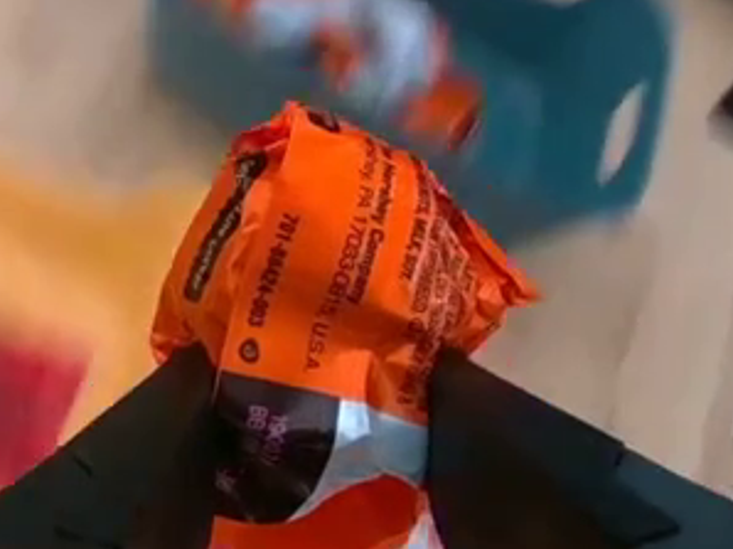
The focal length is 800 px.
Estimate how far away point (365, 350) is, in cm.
9.8
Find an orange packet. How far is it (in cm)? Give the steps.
Pixel: (340, 276)
Endpoints: (216, 536), (417, 157)
Size in the image = sqrt((417 - 216)^2 + (536 - 157)^2) = 429 px
True size: about 5.7 cm
Distance = focal length * true size / size in the image = 800 * 5.7 / 429 = 10.6 cm
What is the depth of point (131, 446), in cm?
7.4
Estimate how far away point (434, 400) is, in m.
0.097
